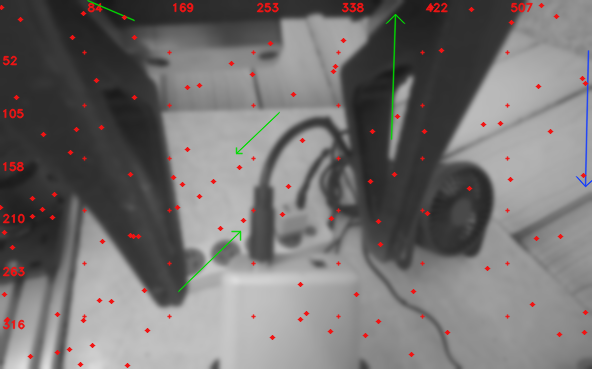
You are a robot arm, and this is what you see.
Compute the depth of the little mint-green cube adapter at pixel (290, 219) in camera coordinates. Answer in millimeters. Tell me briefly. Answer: 329 mm, roughly.
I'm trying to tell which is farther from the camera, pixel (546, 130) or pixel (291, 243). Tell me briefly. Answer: Farther: pixel (546, 130)
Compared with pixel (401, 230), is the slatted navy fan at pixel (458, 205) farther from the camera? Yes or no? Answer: Yes
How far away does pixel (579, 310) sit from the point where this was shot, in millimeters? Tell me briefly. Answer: Approximately 385 mm.
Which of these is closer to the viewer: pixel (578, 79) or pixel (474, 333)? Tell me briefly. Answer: Pixel (474, 333) is in front.
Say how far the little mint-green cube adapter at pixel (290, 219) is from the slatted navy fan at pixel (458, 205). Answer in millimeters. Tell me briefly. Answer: I'd say 228 mm.
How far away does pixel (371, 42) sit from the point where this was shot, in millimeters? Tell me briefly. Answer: It's about 93 mm away.
